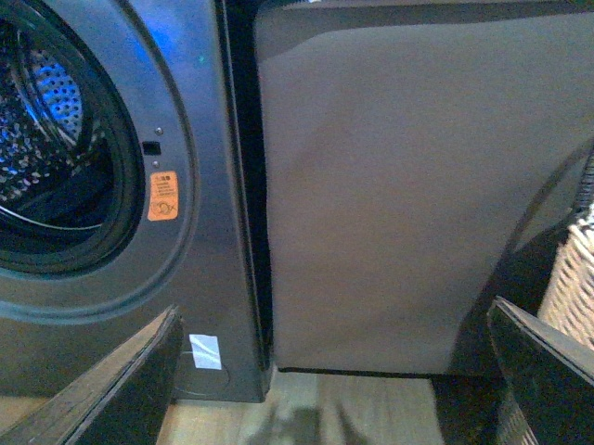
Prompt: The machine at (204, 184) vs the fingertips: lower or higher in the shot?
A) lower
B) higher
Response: B

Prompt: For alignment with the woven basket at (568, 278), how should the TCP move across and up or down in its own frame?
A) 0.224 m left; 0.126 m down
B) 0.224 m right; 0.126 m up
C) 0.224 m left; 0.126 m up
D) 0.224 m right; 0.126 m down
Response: D

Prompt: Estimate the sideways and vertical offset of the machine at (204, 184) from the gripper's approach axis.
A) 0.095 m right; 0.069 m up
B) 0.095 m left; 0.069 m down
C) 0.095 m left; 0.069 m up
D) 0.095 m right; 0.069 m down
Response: B

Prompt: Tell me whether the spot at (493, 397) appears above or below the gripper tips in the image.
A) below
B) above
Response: A

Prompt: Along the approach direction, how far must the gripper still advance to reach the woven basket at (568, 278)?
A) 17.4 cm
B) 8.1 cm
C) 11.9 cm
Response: A

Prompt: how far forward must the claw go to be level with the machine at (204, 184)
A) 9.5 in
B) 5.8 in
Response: A

